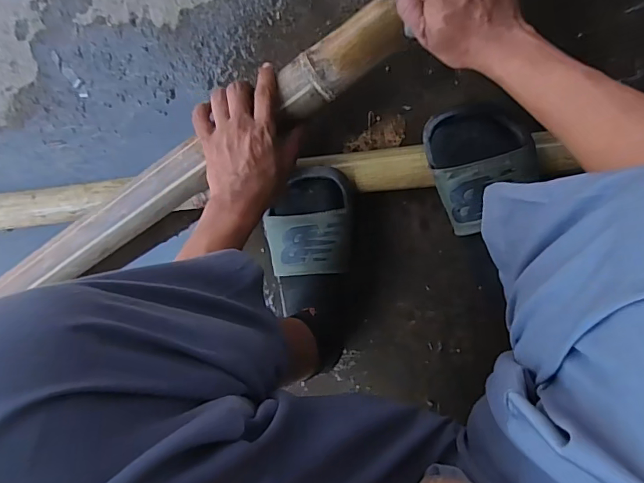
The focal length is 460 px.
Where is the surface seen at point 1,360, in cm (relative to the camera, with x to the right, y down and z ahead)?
(-11.2, 4.2, 17.0)

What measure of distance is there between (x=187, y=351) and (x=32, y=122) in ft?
2.130

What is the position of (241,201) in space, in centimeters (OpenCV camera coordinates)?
(-8.5, -4.3, 50.7)

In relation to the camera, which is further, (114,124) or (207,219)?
(114,124)

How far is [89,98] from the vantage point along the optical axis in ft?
2.296

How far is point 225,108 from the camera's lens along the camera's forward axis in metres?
0.530

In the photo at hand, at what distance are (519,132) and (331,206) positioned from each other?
235 mm

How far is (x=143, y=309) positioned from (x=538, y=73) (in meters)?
0.365

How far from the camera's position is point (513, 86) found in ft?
1.348

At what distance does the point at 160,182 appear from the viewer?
585 millimetres

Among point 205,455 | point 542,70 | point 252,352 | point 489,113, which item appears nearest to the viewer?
point 205,455

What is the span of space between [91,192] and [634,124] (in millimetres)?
646

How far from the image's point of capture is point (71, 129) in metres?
0.713

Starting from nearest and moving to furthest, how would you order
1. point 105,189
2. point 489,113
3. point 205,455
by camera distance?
point 205,455 < point 489,113 < point 105,189

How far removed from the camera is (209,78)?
661 mm

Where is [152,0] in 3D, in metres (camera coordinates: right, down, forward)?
(-0.229, -0.330, 0.659)

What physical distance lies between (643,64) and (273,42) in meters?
0.480

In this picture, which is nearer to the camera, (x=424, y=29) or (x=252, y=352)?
(x=252, y=352)

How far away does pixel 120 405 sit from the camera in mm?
179

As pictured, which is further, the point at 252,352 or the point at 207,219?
the point at 207,219

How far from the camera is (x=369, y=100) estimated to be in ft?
2.104

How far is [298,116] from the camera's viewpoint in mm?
534

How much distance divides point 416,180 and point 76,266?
0.461 meters
